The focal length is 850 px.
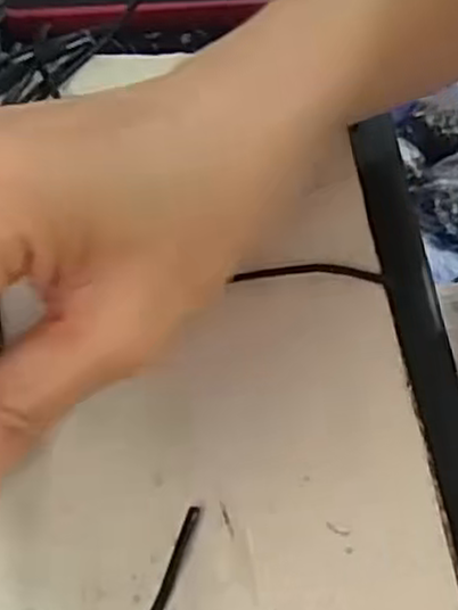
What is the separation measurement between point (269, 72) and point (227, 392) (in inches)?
3.71

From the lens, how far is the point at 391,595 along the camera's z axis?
0.224 metres

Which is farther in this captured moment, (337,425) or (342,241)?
(342,241)

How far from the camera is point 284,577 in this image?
226 mm

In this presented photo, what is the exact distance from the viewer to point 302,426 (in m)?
0.248

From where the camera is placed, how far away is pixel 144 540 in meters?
0.228

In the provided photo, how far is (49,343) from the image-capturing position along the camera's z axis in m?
0.184

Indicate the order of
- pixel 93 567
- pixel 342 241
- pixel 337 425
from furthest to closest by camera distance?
pixel 342 241, pixel 337 425, pixel 93 567

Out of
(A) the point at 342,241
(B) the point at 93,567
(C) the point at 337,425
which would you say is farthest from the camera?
(A) the point at 342,241

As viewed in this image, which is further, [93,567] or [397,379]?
[397,379]

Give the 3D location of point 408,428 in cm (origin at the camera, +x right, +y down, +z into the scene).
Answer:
(5.3, 3.6, 24.9)

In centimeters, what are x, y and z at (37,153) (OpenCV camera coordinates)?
(-3.9, -3.1, 17.2)

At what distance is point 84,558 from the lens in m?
0.224

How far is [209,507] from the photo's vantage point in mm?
233

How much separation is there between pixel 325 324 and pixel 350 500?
0.054 m

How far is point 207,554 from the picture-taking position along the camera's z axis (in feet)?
0.746

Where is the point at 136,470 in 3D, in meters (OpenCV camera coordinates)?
(-0.024, 0.044, 0.236)

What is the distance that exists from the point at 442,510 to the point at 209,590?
2.64 inches

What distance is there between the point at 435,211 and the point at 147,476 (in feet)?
3.220

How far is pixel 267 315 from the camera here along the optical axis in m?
0.262

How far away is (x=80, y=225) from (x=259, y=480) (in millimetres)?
101
